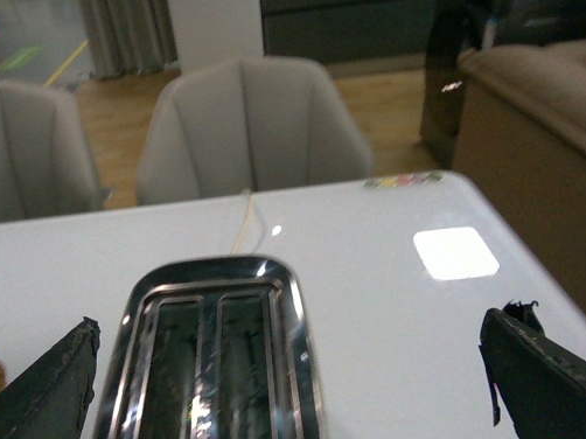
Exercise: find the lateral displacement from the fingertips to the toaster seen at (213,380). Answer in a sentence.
The lateral move that lines the hand up with the toaster seen at (213,380) is 2.2 cm to the left.
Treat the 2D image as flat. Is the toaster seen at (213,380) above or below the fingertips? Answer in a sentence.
In the 2D image, the toaster seen at (213,380) is below the fingertips.
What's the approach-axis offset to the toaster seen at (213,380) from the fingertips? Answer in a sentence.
The axial distance from the jaws to the toaster seen at (213,380) is 15.4 cm.
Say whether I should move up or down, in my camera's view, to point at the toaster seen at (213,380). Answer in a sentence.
Judging by the wrist camera, the tool tip reaches alignment with the toaster seen at (213,380) by moving down.
